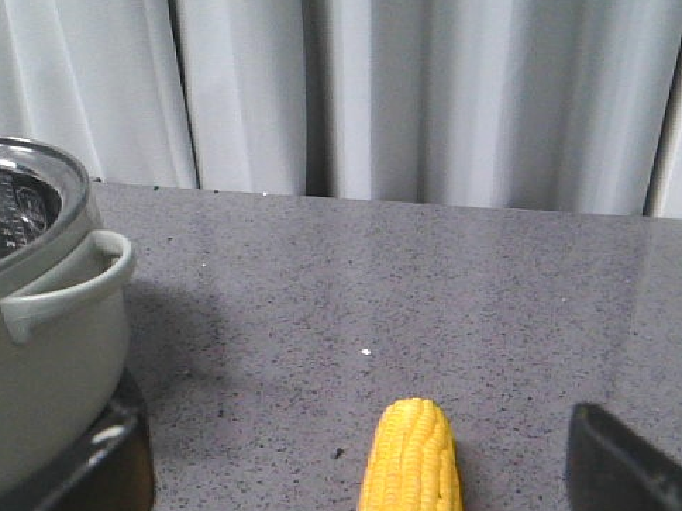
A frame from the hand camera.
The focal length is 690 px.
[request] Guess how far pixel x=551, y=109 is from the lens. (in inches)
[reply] Approx. 26.2 in
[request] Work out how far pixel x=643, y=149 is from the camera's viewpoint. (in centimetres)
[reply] Approx. 63.7 cm
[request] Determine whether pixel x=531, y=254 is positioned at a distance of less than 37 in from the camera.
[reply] Yes
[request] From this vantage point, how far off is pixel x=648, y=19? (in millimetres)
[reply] Approx. 577 mm
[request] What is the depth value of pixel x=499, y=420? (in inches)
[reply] Approx. 16.3 in
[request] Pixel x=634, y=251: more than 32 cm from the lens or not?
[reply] Yes
